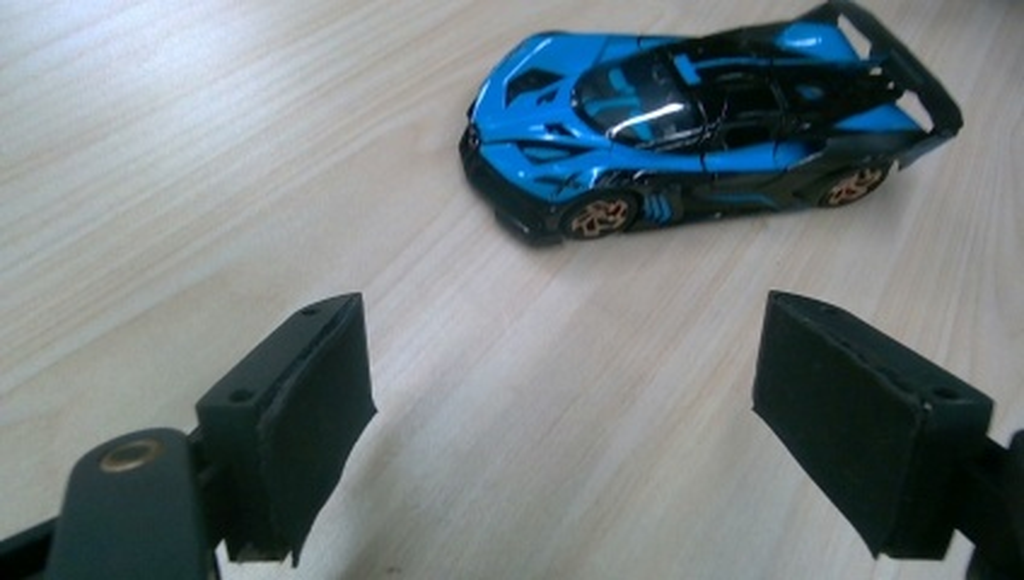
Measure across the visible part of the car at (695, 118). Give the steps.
Real size ≈ 15.4 cm
Endpoints: (459, 150), (940, 86)
Size in the image = √((940 - 459)² + (150 - 86)²) = 485 px
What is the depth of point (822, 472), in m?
0.077
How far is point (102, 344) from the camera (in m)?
0.126
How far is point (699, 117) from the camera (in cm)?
14.9
